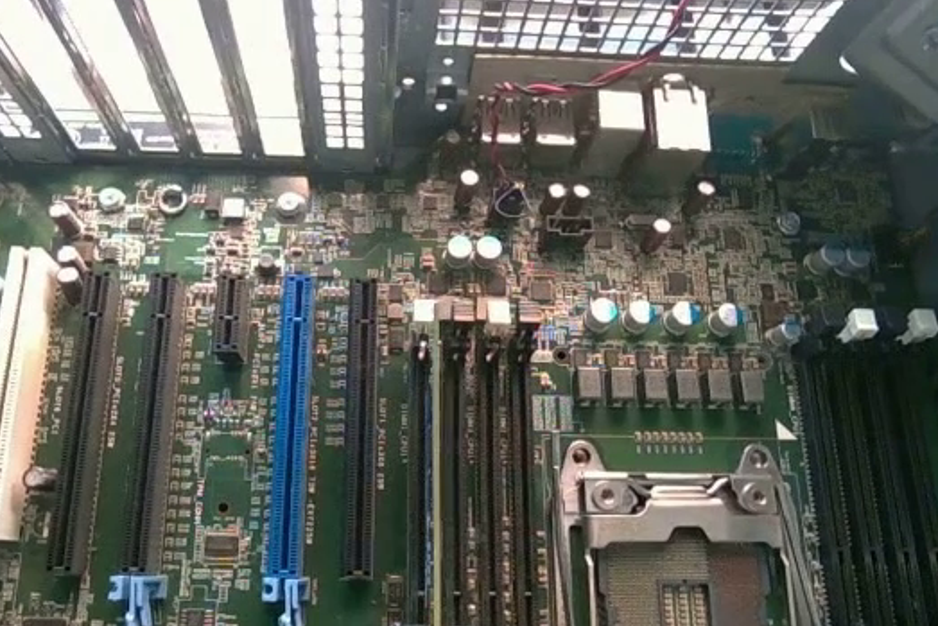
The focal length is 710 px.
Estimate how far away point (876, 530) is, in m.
0.214
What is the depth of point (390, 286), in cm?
23.1
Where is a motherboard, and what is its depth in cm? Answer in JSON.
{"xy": [192, 244], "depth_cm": 23.2}
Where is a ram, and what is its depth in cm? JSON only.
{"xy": [436, 474], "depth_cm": 21.1}
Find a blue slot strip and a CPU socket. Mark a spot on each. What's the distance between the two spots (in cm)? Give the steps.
Blue slot strip: pixel (293, 440), depth ≈ 20.9 cm
CPU socket: pixel (682, 603), depth ≈ 20.6 cm
Offset across the image ≈ 12.4 cm
Depth offset = 20.9 − 20.6 = 0.3 cm
Distance = √(offset across the image² + depth offset²) = √(12.4² + 0.3²) = 12.4 cm
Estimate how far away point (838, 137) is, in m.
0.228
